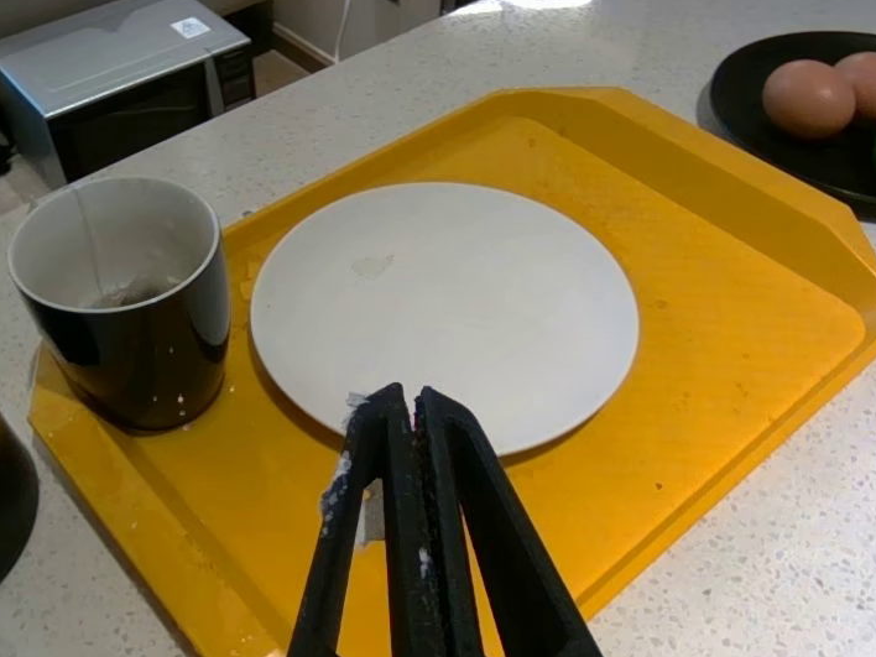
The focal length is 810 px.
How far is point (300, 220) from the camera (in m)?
0.49
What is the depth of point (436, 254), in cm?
46.4
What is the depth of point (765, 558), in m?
0.36
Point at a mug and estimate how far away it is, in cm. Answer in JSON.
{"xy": [118, 253], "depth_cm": 38.3}
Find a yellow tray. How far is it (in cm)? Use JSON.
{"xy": [772, 314], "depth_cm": 44.6}
